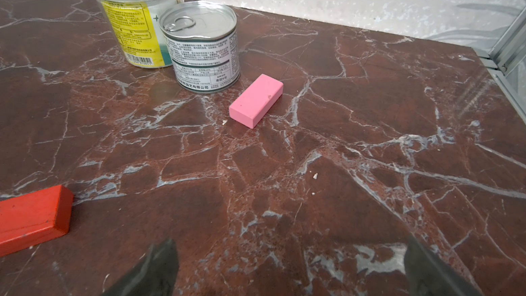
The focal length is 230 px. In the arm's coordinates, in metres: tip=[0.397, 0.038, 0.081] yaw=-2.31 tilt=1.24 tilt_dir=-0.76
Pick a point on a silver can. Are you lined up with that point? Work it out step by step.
Silver can: at (199, 25)
Where the gripper would land if lowered vertically: (282, 287)
Offset right in the picture ~ -0.091 m
Offset up in the picture ~ 0.186 m
Picture right, in the arm's axes = (cos(yaw), sin(yaw)) = (cos(-2.31), sin(-2.31)) = (-0.674, -0.739)
Picture up, in the arm's axes = (-sin(yaw), cos(yaw)) = (0.739, -0.674)
Move = offset right * picture right + offset up * picture up = -0.091 * (-0.674, -0.739) + 0.186 * (0.739, -0.674) = (0.199, -0.058) m
New position = tip + move = (0.397, 0.038) + (0.199, -0.058) = (0.596, -0.020) m
Length of the move = sqrt(0.199**2 + (-0.058)**2) = 0.207 m
Lined up (within 0.02 m)? 0.207 >= 0.02, so no
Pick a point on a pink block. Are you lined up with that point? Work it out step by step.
Pink block: at (262, 94)
Where the gripper would land if lowered vertically: (282, 287)
Offset right in the picture ~ -0.028 m
Offset up in the picture ~ 0.155 m
Picture right, in the arm's axes = (cos(yaw), sin(yaw)) = (cos(-2.31), sin(-2.31)) = (-0.674, -0.739)
Picture up, in the arm's axes = (-sin(yaw), cos(yaw)) = (0.739, -0.674)
Move = offset right * picture right + offset up * picture up = -0.028 * (-0.674, -0.739) + 0.155 * (0.739, -0.674) = (0.133, -0.084) m
New position = tip + move = (0.397, 0.038) + (0.133, -0.084) = (0.530, -0.046) m
Length of the move = sqrt(0.133**2 + (-0.084)**2) = 0.157 m
Lined up (within 0.02 m)? 0.157 >= 0.02, so no
